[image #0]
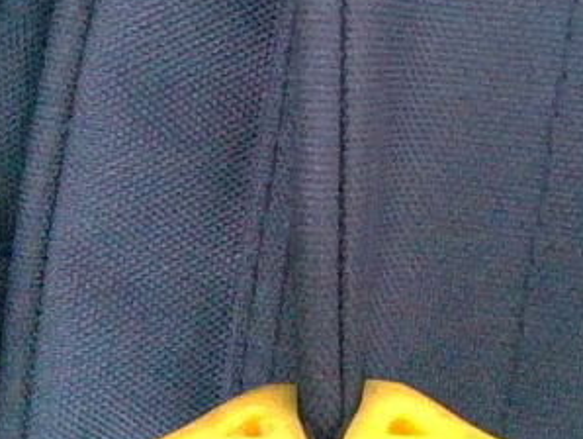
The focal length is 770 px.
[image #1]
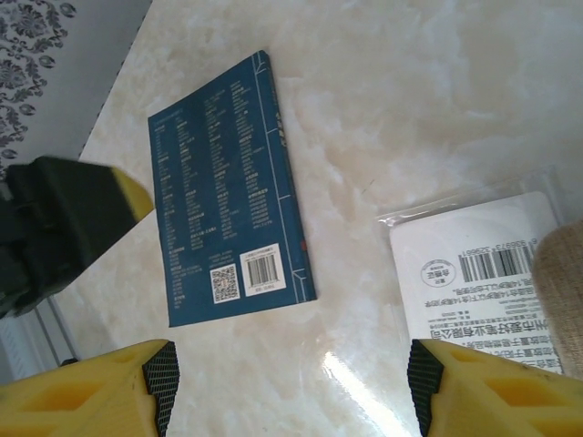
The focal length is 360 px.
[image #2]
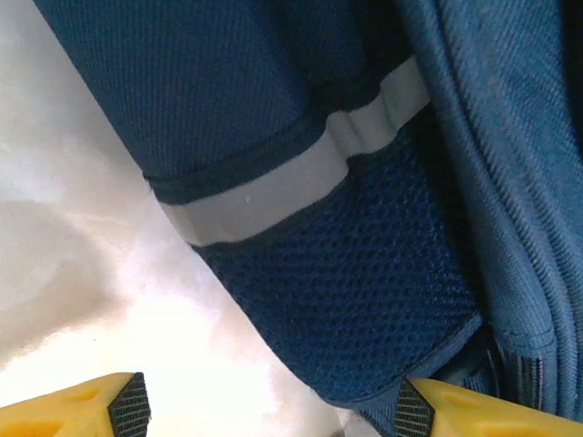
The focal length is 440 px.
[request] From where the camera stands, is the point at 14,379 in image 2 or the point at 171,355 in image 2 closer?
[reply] point at 14,379 in image 2
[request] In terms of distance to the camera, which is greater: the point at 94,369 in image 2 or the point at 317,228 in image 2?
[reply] point at 94,369 in image 2
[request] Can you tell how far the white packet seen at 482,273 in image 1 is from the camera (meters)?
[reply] 0.170
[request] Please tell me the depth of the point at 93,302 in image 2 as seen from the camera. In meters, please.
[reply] 0.106
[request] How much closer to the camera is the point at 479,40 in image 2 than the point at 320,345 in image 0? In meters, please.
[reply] 0.025
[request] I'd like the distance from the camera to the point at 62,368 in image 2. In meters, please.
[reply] 0.105
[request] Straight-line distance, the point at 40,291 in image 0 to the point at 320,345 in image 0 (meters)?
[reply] 0.039
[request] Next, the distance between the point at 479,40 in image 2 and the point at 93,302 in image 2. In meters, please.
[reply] 0.098
